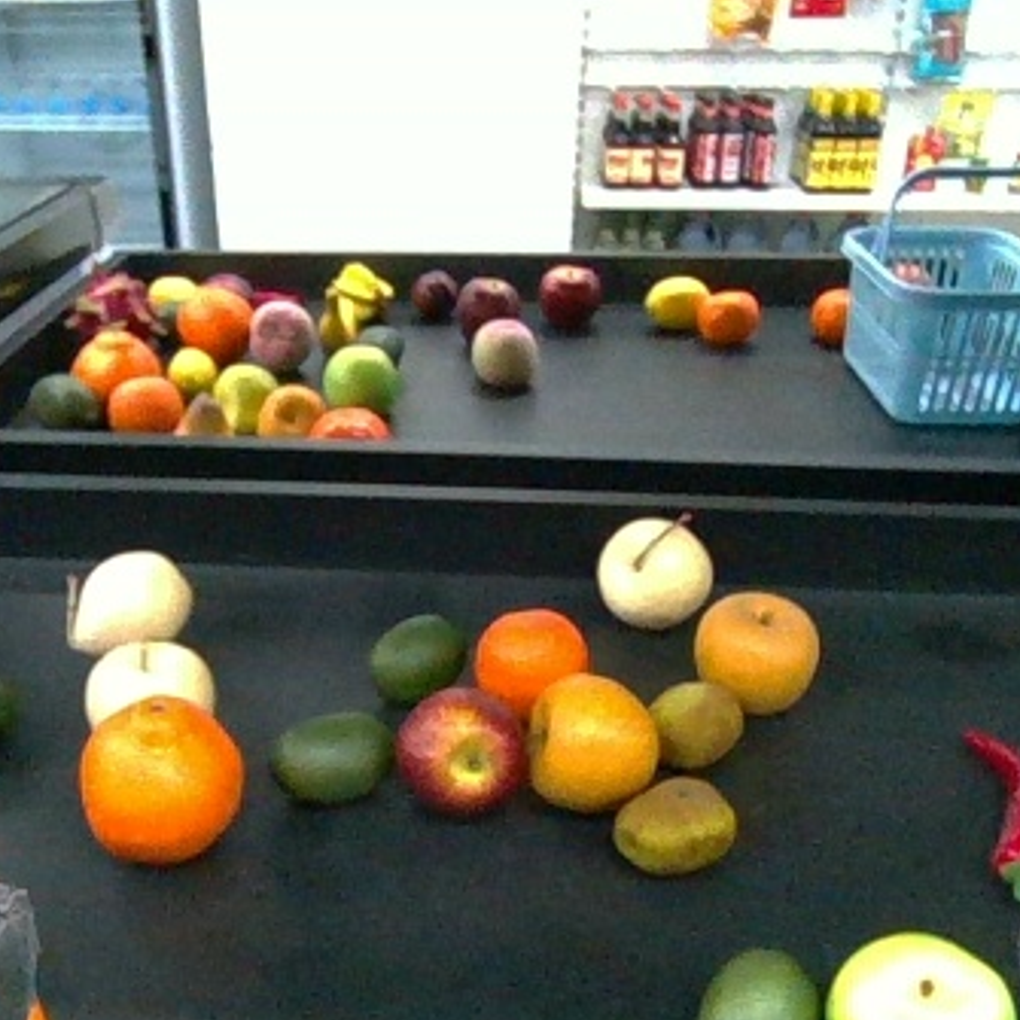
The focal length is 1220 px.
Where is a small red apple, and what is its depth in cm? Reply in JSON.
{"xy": [458, 750], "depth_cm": 75.1}
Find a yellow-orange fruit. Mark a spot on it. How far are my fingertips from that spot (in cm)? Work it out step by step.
Where the fingertips would meet: pixel (516, 936), depth ≈ 10.0 cm
Yellow-orange fruit: pixel (595, 744), depth ≈ 74.9 cm
Forward = object depth - fingertip depth = 74.9 - 10.0 = 64.9 cm
Right of the fingertips ≈ 9.9 cm
Down from the fingertips ≈ 2.7 cm
Straight-line distance = √(forward² + right² + down²) = √(64.9² + 9.9² + 2.7²) = 65.7 cm
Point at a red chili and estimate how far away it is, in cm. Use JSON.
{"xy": [1015, 808], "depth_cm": 75.7}
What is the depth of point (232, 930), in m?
0.689
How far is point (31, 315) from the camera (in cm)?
159.4
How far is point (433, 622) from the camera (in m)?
0.897
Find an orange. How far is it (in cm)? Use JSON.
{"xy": [534, 659], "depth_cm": 84.1}
